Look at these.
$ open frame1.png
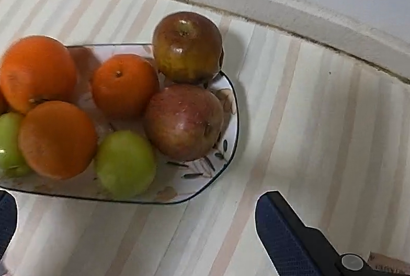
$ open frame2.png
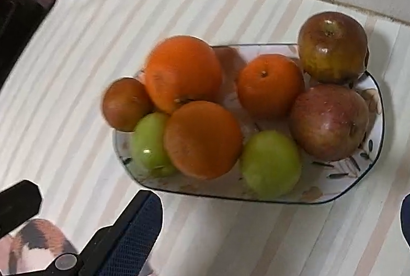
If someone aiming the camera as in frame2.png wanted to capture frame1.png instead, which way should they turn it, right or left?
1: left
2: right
2: right
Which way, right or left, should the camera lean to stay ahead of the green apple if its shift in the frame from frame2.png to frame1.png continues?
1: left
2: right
1: left
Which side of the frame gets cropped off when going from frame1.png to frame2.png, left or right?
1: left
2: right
2: right
